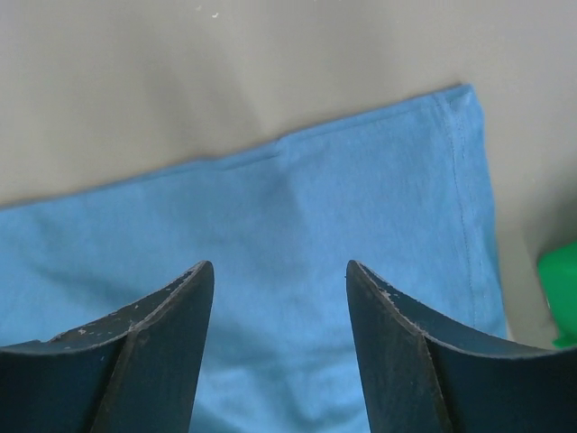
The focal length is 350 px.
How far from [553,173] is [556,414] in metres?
0.203

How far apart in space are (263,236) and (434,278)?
0.338ft

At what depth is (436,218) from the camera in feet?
0.655

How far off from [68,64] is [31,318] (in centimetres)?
14.1

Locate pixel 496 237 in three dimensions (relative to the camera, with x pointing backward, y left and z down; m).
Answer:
(-0.204, -0.121, 0.011)

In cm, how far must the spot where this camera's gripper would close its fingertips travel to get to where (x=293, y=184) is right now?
5.8

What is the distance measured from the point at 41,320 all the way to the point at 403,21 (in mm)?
256

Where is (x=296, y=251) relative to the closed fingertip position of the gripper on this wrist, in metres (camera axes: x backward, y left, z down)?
(-0.051, -0.008, -0.002)

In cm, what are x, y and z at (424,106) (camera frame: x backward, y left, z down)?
(-18.7, -7.2, -6.0)

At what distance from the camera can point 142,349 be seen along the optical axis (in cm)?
7.4

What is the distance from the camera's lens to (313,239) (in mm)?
199

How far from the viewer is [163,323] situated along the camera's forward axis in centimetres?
8.7

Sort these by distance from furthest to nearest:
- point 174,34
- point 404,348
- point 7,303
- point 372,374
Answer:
point 7,303, point 174,34, point 372,374, point 404,348

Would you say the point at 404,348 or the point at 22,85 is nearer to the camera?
the point at 404,348

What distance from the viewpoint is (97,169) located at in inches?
7.27

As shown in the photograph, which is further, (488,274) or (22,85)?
(488,274)

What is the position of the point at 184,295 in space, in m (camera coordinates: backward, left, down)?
(-0.104, 0.031, 0.022)

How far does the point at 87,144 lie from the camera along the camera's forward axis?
0.597ft

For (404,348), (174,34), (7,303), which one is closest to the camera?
(404,348)

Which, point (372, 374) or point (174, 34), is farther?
point (174, 34)

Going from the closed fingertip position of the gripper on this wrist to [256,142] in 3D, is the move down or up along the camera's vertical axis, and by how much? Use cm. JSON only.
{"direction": "up", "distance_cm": 6.1}

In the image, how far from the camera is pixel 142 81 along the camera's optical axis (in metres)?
0.177

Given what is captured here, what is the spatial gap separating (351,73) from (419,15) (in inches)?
1.75

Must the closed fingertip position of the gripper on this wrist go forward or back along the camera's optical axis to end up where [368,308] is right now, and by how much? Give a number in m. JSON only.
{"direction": "back", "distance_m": 0.036}

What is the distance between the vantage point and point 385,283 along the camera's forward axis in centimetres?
11.6

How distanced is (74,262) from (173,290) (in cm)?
12.2

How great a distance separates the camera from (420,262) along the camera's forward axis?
8.05 inches
